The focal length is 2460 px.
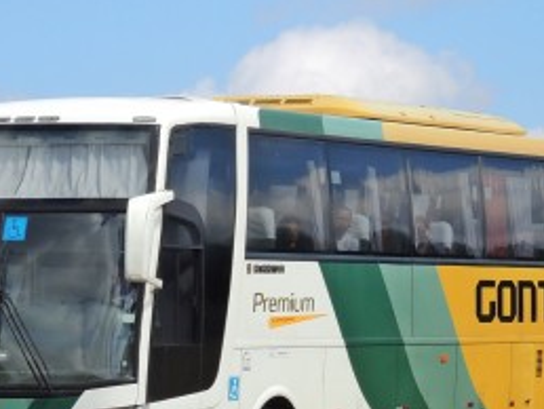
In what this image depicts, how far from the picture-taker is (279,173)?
66.9 feet

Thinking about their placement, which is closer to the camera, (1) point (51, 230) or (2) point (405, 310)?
(1) point (51, 230)

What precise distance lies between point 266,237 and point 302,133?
1.21 m

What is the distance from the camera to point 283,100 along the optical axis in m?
22.0

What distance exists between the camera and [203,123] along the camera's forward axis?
19.4m

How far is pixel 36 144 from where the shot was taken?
63.1ft

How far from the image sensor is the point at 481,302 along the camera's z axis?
76.8ft

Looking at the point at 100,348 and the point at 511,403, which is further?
the point at 511,403

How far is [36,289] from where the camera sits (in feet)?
60.8

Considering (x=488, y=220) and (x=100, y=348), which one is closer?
(x=100, y=348)

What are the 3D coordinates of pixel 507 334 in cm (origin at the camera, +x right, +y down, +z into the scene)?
(228, 126, 2384)

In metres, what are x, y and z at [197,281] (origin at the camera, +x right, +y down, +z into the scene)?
(-0.58, 0.60, 19.16)

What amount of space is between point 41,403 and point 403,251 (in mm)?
4912

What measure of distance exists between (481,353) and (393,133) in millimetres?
2486

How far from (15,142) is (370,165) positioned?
12.6 ft

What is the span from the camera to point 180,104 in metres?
19.5

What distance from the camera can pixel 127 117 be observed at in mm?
19078

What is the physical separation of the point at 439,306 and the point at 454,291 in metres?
0.33

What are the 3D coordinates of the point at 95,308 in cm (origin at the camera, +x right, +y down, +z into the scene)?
(-132, 78, 1845)

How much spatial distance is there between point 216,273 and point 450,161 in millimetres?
4454

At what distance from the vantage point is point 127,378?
1832 cm
